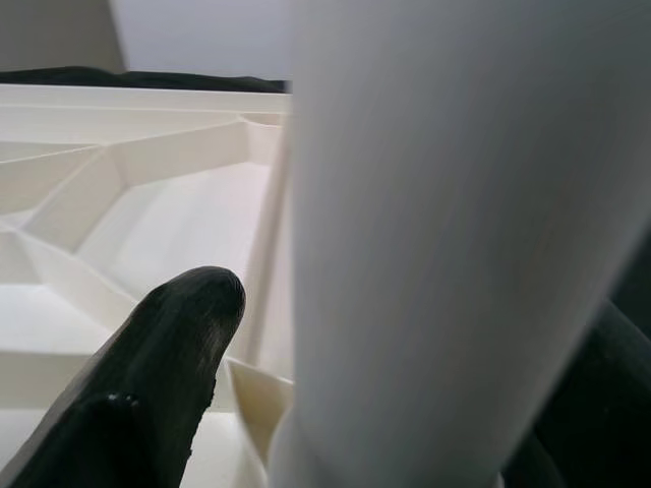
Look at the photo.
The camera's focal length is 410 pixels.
Estimate the camera's range to the spot at pixel (569, 22). Answer in mm.
Answer: 53 millimetres
I want to know how far the spot at pixel (262, 142) is from the spot at pixel (219, 125). Answer in mm.
Answer: 31 millimetres
Between the spot at pixel (440, 34) and the spot at pixel (86, 372), what's the distance in mm?
Answer: 73 millimetres
Give me the range from the camera to the spot at pixel (159, 377). Answer in mm.
Answer: 60 millimetres
